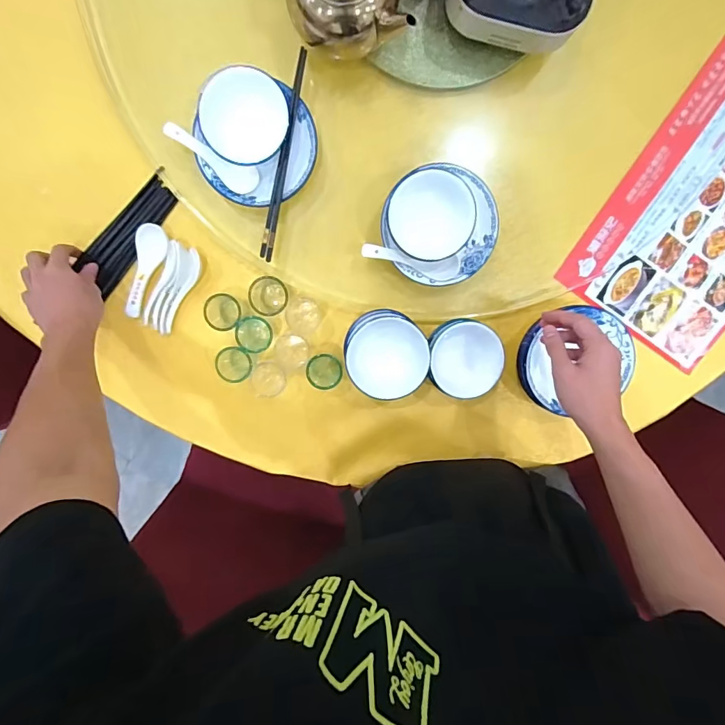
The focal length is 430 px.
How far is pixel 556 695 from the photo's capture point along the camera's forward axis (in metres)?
0.350

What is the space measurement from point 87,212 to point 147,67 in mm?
247

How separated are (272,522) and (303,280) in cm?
56.7

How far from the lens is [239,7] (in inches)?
24.05

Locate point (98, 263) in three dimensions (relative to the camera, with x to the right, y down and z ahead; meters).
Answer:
(-0.384, -0.144, 0.626)

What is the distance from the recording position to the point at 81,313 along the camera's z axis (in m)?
0.551

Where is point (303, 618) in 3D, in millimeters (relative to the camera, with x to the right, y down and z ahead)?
(-31, 137, 228)

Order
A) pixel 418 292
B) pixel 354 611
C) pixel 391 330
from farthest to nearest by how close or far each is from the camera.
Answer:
pixel 418 292 > pixel 391 330 > pixel 354 611

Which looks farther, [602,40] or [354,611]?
[602,40]

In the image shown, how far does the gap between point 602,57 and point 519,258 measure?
11.96 inches

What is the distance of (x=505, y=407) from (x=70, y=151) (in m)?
0.805

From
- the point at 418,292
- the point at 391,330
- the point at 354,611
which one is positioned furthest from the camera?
the point at 418,292

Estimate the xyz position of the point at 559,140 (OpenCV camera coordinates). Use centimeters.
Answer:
(29.7, -33.4, 64.7)

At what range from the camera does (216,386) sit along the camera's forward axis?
67.3cm

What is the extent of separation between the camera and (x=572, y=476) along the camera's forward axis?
0.714 m

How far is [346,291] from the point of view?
0.656 meters

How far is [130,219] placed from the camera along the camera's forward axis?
2.064 feet

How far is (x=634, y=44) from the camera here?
0.618 meters

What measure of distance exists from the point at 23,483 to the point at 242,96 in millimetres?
471

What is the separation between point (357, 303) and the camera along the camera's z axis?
2.167 ft

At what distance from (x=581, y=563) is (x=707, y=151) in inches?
24.72

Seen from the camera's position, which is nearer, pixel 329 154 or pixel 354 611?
pixel 354 611
